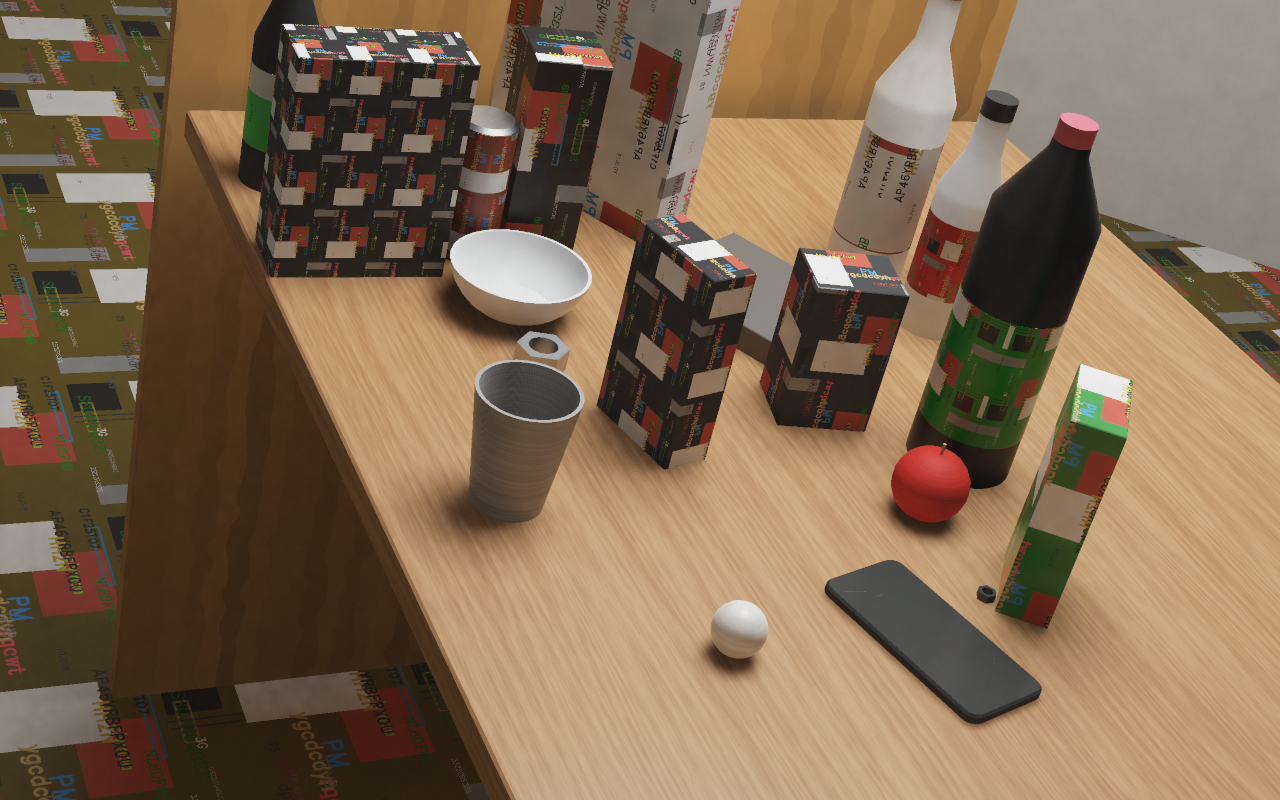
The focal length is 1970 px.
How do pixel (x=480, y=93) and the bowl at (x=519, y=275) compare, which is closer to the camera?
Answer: bowl at (x=519, y=275)
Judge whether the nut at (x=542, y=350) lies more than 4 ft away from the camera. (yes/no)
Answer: yes
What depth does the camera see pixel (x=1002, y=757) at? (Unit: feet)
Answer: 4.4
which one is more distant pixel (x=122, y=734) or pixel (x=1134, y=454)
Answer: pixel (x=122, y=734)
